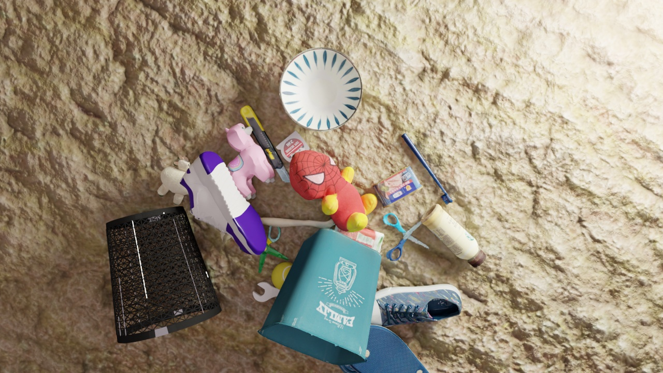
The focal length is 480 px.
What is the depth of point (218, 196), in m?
0.967
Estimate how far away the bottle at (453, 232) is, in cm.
106.3
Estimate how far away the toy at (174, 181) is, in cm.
108.2
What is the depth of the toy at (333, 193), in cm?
103.6
